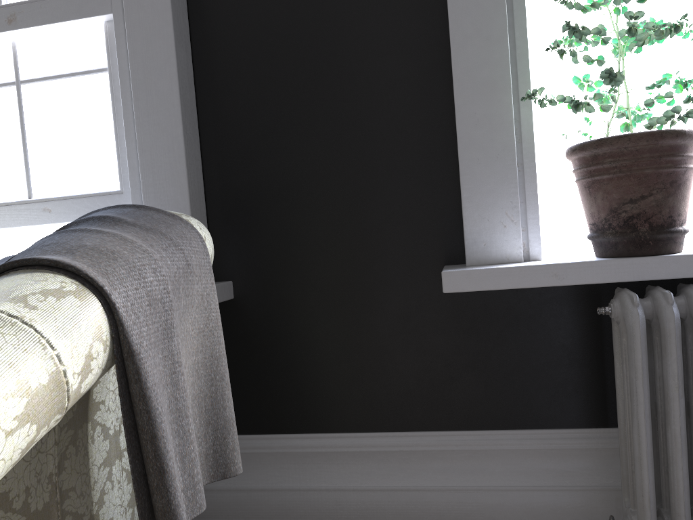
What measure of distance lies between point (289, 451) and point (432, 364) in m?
0.62

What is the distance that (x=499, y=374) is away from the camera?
2.08 meters

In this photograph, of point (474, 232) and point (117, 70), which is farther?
point (117, 70)

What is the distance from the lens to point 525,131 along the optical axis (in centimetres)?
190

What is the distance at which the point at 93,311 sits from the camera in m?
0.83

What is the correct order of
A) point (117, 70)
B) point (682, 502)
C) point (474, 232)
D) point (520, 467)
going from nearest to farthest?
point (682, 502), point (474, 232), point (520, 467), point (117, 70)

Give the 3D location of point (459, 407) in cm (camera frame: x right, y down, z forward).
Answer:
(40, 48, 211)

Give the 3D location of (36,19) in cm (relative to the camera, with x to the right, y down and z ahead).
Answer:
(-114, -93, 220)

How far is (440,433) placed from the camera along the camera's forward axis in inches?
83.6

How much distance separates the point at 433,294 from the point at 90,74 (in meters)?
1.52

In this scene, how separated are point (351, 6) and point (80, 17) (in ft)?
3.21

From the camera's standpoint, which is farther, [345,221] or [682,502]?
[345,221]

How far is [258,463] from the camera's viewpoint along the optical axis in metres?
2.24

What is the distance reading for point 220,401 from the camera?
1.20 metres

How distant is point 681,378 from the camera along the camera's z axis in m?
1.61

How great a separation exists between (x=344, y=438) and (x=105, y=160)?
4.50 ft

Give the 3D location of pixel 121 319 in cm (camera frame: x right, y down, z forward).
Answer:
(-32, 7, 85)

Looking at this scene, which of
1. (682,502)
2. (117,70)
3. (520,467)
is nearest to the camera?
(682,502)

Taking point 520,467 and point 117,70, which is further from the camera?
point 117,70

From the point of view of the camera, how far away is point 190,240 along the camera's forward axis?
1170mm

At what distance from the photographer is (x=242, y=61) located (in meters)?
2.18

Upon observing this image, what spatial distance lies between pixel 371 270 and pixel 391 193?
0.28 meters

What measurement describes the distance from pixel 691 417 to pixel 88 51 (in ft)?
7.81
